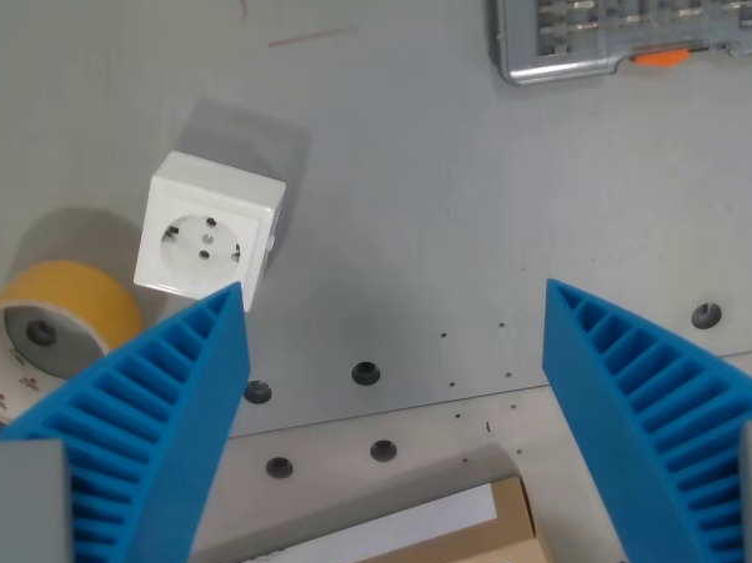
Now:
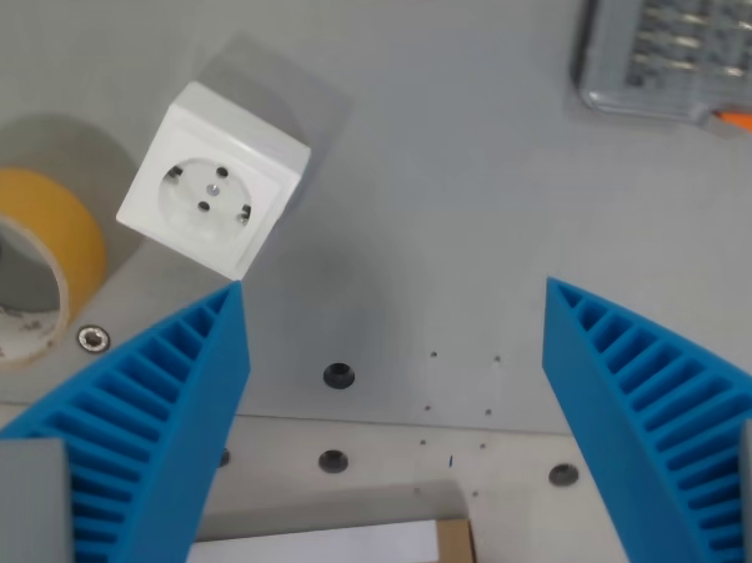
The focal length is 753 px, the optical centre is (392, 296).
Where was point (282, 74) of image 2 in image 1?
[244, 126]
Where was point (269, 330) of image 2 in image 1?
[294, 347]
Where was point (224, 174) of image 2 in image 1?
[213, 223]
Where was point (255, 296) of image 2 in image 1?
[268, 323]
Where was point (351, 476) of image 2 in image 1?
[402, 460]
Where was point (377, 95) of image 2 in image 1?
[329, 122]
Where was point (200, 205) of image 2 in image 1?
[201, 254]
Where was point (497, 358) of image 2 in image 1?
[502, 325]
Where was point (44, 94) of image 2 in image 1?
[55, 194]
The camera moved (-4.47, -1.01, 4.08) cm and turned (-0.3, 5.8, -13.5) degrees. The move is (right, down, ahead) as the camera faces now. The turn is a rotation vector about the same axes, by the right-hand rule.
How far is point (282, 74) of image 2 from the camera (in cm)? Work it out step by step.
Match in image 1: (244, 126)
Lens distortion: small
Without the rotation = (244, 126) rotated by (0.3, -5.8, 13.5) degrees = (209, 78)
Parallax in x = 209 - 282 = -73 px
Pixels from centre = 209 - 392 = -183 px
Depth = (focal length * move right - pixels from centre * move ahead) / parallax = (753 * (-4.47) - (-183) * 4.08) / (-73) = (-3365.91 - (-746.64)) / (-73) = -2619.27 / (-73) = 35.9 cm
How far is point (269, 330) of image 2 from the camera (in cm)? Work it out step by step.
Match in image 1: (294, 347)
Lens distortion: small
Without the rotation = (294, 347) rotated by (0.3, -5.8, 13.5) degrees = (207, 310)
Parallax in x = 207 - 269 = -62 px
Pixels from centre = 207 - 392 = -185 px
Depth = (focal length * move right - pixels from centre * move ahead) / parallax = (753 * (-4.47) - (-185) * 4.08) / (-62) = (-3365.91 - (-754.8)) / (-62) = -2611.11 / (-62) = 42.1 cm
